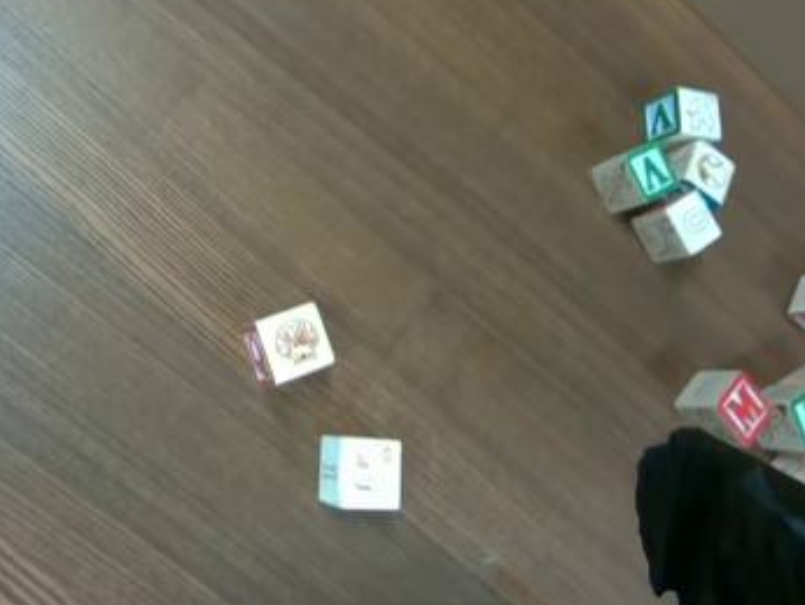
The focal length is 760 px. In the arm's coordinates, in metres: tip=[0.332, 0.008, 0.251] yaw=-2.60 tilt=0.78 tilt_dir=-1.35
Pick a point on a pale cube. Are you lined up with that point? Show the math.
Pale cube: pixel (358, 459)
Spot straight below the gripper: (110, 429)
Gap right in the image ~ 0.107 m
Gap up in the image ~ -0.012 m
Image right, in the arm's axes = (cos(yaw), sin(yaw)) = (cos(-2.60), sin(-2.60)) = (-0.857, -0.516)
Image up, in the arm's axes = (-sin(yaw), cos(yaw)) = (0.516, -0.857)
Move = gap right * image right + gap up * image up = 0.107 * (-0.857, -0.516) + (-0.012) * (0.516, -0.857) = (-0.098, -0.045) m
Target = tip + move = (0.332, 0.008) + (-0.098, -0.045) = (0.234, -0.037) m
Distance to move = sqrt((-0.098)**2 + (-0.045)**2) = 0.108 m
Lined up (within 0.02 m)? 0.108 >= 0.02, so no
